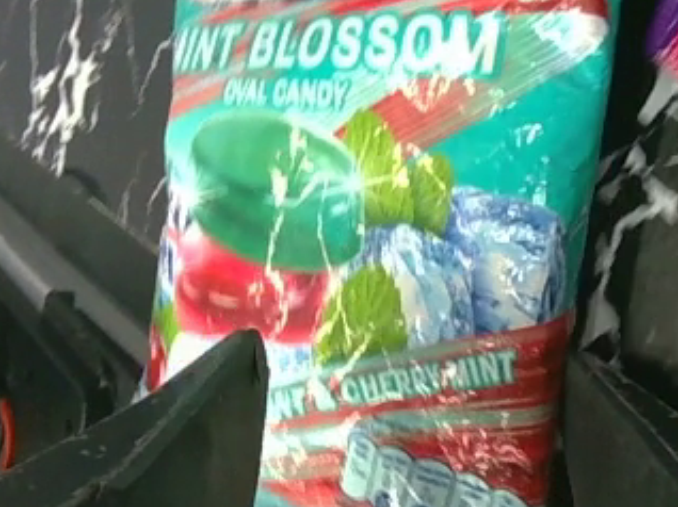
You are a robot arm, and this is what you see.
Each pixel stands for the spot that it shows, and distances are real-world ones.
range the spot at (x=114, y=467) to the spot at (x=627, y=292) = 3.6 inches
the spot at (x=237, y=324) z-depth = 6.8 inches
lens-to-spot at (x=195, y=329) distance = 7.2 inches
the spot at (x=107, y=103) depth = 12.2 inches
estimated depth of the spot at (x=188, y=216) = 7.3 inches
range to the spot at (x=627, y=292) = 5.6 inches
range to the spot at (x=340, y=171) = 6.1 inches
